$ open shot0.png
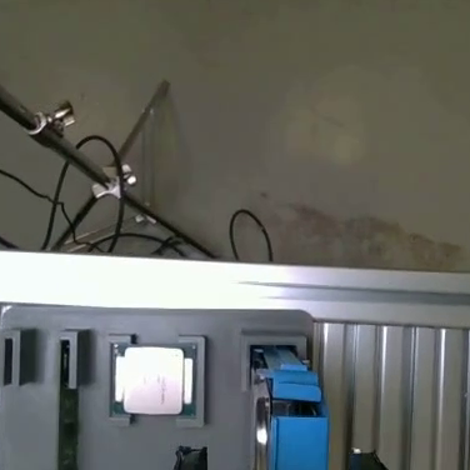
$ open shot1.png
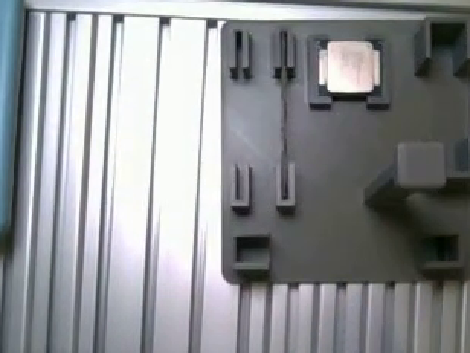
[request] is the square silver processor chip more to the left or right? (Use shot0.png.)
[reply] Left.
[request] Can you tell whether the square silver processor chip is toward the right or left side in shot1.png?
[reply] Right.
